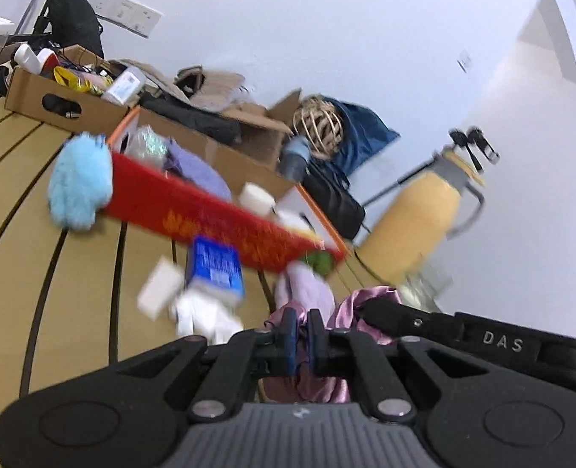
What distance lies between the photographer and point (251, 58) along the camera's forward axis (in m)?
0.959

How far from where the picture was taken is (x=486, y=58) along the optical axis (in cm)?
122.4

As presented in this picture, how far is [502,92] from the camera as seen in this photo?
2124 mm

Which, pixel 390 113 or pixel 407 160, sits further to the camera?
pixel 407 160

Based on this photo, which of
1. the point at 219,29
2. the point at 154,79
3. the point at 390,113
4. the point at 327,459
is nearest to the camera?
the point at 327,459

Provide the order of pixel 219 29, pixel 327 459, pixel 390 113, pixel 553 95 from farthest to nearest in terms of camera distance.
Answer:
pixel 553 95, pixel 390 113, pixel 219 29, pixel 327 459

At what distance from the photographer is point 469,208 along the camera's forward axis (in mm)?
1830

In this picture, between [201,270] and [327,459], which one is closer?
[327,459]

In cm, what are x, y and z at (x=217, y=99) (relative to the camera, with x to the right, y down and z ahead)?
(-16.0, -29.8, 65.1)

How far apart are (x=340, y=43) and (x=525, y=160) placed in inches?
71.28

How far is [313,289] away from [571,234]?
215.3cm

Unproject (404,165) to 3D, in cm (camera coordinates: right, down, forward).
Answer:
(56.0, -33.5, 143.7)

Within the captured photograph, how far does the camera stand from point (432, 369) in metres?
0.070

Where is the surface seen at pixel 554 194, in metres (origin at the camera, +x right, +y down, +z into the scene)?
(1.853, -0.291, 1.632)

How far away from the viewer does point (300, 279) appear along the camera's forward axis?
34.2 cm

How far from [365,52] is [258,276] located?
1.066 metres

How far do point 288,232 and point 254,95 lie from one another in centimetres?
82.9

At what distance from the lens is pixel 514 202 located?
186.6 cm

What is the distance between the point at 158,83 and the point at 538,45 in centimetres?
327.6

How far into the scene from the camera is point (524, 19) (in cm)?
112.8

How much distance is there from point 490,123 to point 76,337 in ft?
9.465

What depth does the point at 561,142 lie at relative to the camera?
64.71 inches

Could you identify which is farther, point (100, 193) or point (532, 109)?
point (532, 109)
